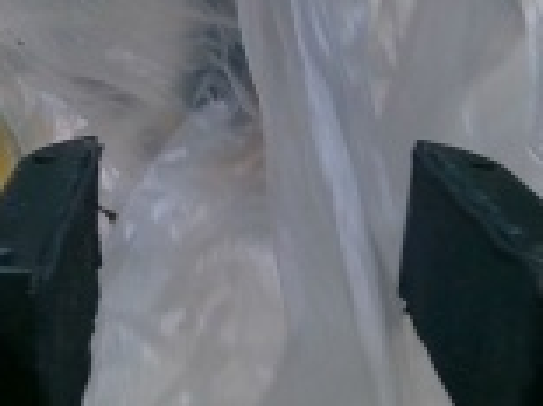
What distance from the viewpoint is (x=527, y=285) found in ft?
0.245

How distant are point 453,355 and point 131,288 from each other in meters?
0.168

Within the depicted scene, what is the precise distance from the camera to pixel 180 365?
239 mm

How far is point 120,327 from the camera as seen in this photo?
0.786 ft

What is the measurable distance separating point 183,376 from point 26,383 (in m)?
0.169

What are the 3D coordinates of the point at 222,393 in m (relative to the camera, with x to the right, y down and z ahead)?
(-0.016, 0.058, 0.237)

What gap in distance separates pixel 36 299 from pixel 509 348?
4.6 cm

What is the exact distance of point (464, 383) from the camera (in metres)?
0.088

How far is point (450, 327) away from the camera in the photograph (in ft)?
0.300

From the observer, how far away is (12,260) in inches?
2.79

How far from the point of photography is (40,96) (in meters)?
0.272

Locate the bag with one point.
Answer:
[260,243]

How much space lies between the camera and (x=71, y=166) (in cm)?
9.4

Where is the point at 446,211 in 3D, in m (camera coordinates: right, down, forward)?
(0.020, 0.001, 0.091)
